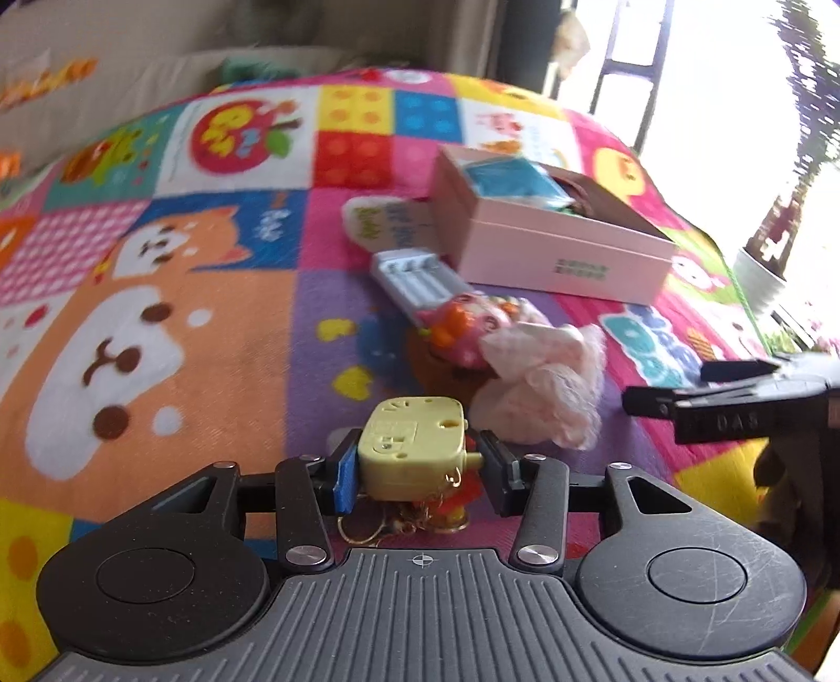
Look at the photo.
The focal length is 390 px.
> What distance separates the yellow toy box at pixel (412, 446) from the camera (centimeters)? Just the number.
12.0
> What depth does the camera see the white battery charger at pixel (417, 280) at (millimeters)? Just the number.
263
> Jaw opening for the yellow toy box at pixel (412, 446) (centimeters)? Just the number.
3.4
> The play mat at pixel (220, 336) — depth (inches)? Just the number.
8.0
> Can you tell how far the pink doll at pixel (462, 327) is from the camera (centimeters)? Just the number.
19.2
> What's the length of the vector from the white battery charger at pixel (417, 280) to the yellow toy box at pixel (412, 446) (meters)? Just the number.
0.162
